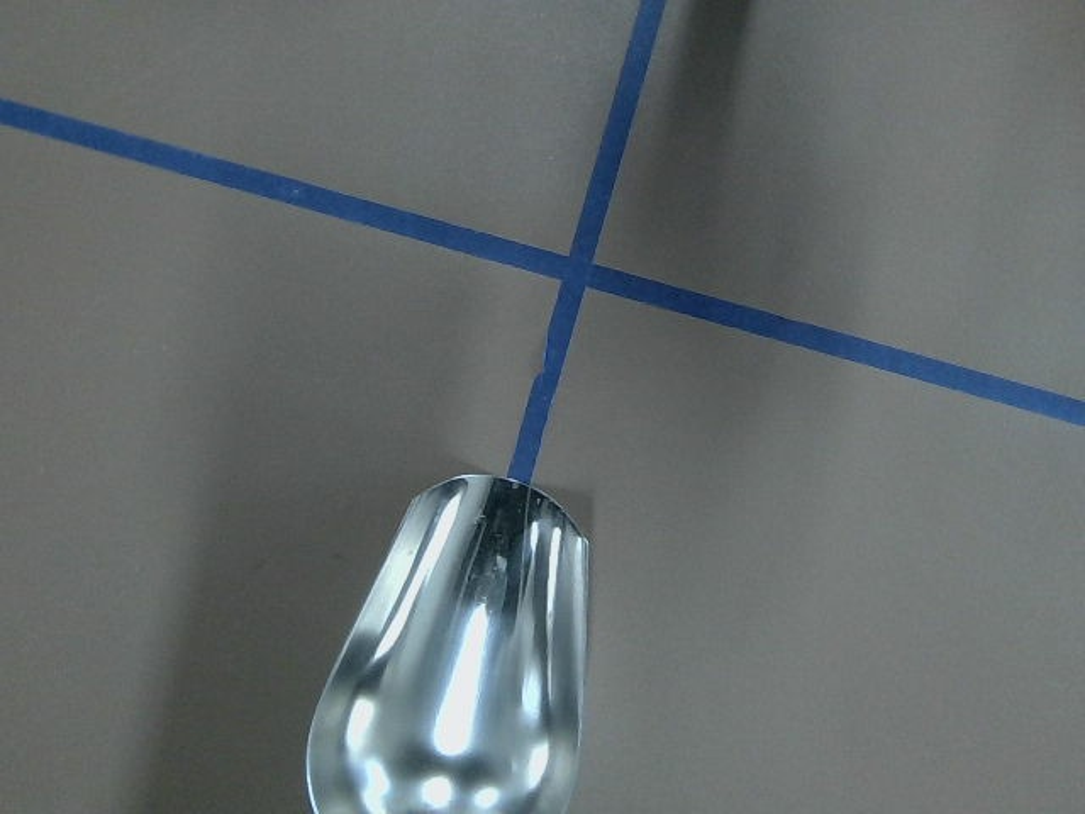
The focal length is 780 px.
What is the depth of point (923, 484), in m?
0.322
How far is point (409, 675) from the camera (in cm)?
28.8
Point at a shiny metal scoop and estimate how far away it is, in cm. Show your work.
Position in the image: (450, 702)
Opposite edges: (346, 642), (585, 649)
Size in pixels = √((585 - 346)² + (649 - 642)²) = 239 px
Actual size ≈ 9.1 cm
Distance = focal length × actual size / size in pixels = 780 × 9.1 / 239 = 29.7 cm
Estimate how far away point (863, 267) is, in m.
0.320
